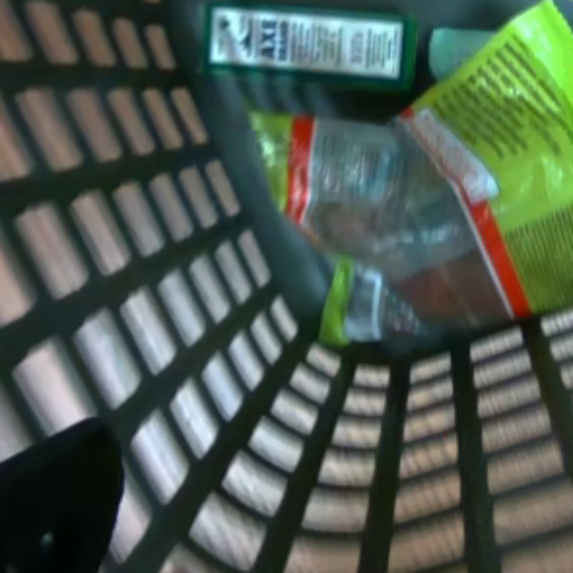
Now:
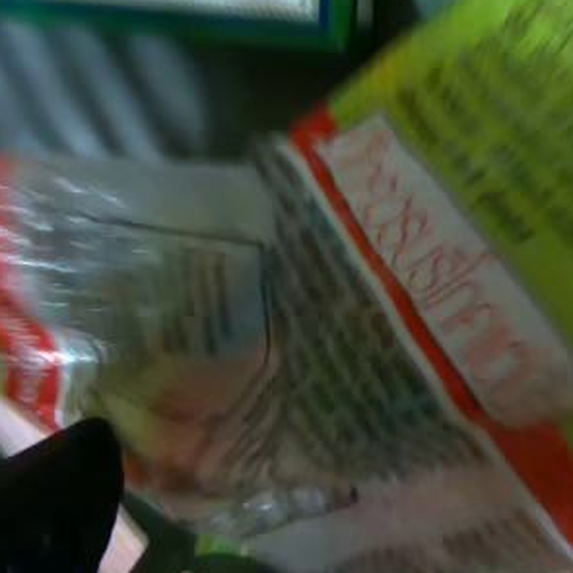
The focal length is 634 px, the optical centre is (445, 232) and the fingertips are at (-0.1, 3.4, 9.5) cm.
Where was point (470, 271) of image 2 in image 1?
[460, 153]
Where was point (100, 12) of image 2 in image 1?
[313, 75]
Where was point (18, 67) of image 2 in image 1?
[280, 95]
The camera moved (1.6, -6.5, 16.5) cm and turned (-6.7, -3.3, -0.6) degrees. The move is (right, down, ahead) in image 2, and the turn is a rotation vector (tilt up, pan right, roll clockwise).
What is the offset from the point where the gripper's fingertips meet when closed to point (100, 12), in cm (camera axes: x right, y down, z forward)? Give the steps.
Same point in image 1: (313, 75)
Lens distortion: small
With the camera's turn undone = (313, 75) rotated by (6.7, 3.3, 0.6) degrees = (349, -6)
Parallax in x = 349 − 100 = 249 px
Pixels from centre = 349 − 445 = -96 px
Depth = (focal length × move right − pixels from centre × move ahead) ÷ parallax = (634 × 1.6 − (-96) × 16.5) ÷ 249 = (1014.4 − (-1584)) ÷ 249 = 2598.4 ÷ 249 = 10.4 cm
Right of the camera = (x − centre x) × depth ÷ focal length = (100 − 445) × 10.4 ÷ 634 = -5.7 cm
Down from the camera = (y − centre y) × depth ÷ focal length = (12 − 232) × 10.4 ÷ 634 = -3.6 cm
From the fingertips = (right, down, depth) − fingertips = (-5.7, -3.6, 10.4) − (-0.1, 3.4, 9.5) = (-5.6, -7.0, 0.9) cm
Between the fingers? no
